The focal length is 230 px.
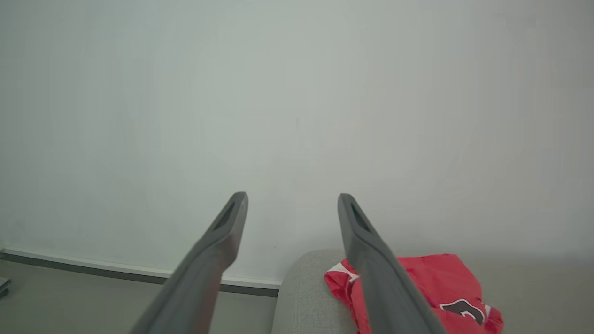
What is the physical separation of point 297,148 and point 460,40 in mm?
380

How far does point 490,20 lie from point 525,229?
50.5 centimetres

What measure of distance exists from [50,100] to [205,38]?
47.0 centimetres

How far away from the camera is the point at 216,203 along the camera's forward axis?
24.72 inches

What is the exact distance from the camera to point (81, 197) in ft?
2.197

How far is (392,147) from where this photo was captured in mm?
524

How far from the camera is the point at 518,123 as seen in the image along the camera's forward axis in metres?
0.468

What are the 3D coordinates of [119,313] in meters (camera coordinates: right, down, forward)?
(-0.567, 0.466, 0.658)

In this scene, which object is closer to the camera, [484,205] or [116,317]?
[484,205]

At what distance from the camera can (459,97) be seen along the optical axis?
1.536 feet

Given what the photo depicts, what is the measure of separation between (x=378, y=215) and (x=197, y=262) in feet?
1.919

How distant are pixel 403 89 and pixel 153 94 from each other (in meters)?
0.557

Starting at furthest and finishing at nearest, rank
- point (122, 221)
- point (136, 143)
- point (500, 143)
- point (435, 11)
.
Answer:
point (122, 221) > point (136, 143) > point (500, 143) > point (435, 11)

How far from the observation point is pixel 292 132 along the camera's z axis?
1.765 ft

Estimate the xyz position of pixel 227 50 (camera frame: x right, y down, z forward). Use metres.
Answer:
(-0.147, -0.243, 0.489)

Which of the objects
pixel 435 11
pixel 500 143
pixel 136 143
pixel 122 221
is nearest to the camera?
pixel 435 11

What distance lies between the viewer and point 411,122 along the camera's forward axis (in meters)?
0.499

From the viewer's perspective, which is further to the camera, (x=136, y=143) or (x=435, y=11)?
(x=136, y=143)

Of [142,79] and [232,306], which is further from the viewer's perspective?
[232,306]

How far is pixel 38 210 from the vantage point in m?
0.711

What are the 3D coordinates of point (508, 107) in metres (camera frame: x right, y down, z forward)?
(0.428, -0.121, 0.461)

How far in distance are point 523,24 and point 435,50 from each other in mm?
156

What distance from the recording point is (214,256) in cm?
7.2
